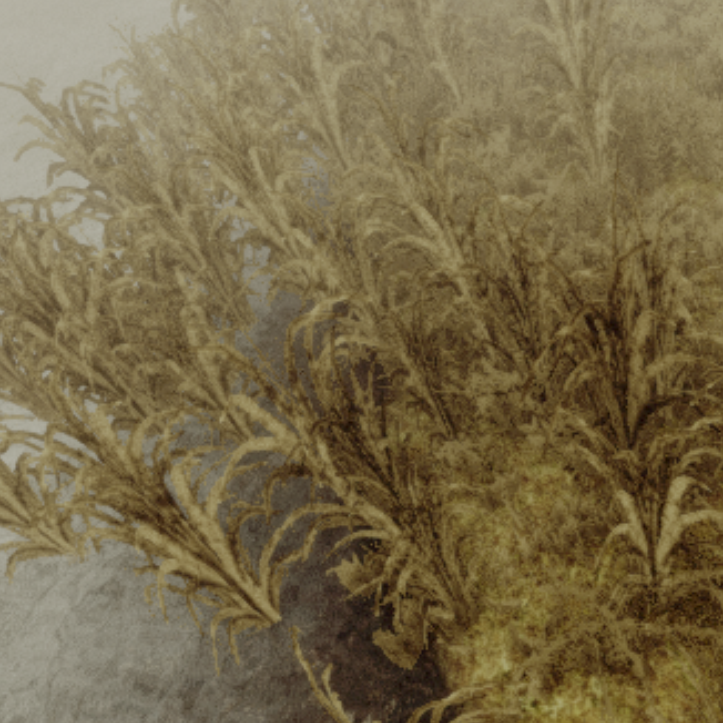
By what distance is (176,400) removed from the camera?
5540 millimetres

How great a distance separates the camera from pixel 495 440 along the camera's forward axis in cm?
451

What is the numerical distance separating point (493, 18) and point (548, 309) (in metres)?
5.11

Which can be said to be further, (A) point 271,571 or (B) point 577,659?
(A) point 271,571

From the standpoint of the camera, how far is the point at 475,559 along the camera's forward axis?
352 cm

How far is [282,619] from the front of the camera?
426 cm

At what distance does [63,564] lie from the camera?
17.0 feet

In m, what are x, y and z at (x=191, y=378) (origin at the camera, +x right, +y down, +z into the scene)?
(-1.06, 0.08, 4.62)

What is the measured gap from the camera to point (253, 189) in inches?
196

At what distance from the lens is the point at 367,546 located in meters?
4.38

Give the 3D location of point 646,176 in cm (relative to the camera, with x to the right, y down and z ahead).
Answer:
(227, -148, 535)

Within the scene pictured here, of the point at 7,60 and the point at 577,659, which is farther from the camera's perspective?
the point at 7,60

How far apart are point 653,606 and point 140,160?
5.22 meters

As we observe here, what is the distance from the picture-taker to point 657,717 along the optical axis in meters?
3.05

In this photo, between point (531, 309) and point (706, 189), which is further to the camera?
point (706, 189)

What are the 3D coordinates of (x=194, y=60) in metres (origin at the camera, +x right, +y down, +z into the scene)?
(-1.92, -3.50, 7.98)

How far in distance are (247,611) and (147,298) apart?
2134mm

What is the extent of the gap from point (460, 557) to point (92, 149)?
194 inches

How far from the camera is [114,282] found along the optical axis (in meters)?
4.77

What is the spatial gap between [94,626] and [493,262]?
3.34 metres

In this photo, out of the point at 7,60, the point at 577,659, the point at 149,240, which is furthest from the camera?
the point at 7,60

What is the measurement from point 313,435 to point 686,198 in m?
3.72

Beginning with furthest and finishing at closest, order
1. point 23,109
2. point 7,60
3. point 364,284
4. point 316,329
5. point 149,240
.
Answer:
point 7,60 > point 23,109 > point 316,329 > point 149,240 > point 364,284
